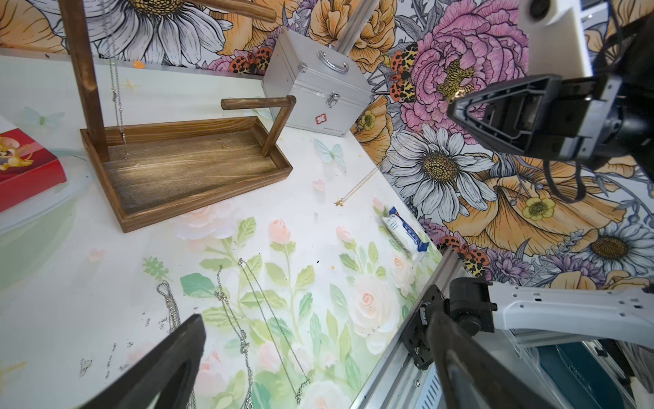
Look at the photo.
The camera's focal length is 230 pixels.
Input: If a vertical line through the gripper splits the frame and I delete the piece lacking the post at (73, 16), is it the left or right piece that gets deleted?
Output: right
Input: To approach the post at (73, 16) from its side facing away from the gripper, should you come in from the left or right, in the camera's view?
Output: left
